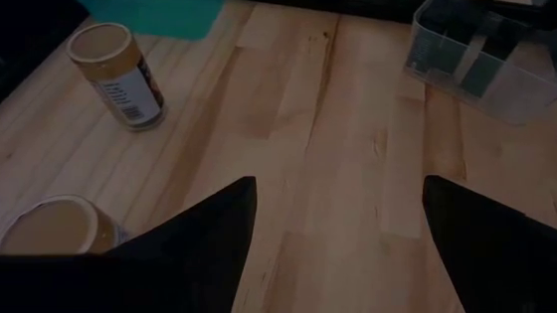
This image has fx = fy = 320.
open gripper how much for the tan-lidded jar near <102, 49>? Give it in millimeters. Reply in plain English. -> Edge to edge, the tan-lidded jar near <102, 49> spans 57mm.
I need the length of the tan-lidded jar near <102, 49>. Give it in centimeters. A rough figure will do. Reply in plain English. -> Physically, the tan-lidded jar near <102, 49> is about 12cm in length.
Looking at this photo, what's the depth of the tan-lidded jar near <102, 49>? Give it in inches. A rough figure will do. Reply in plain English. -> The tan-lidded jar near <102, 49> appears at a camera distance of 12in.
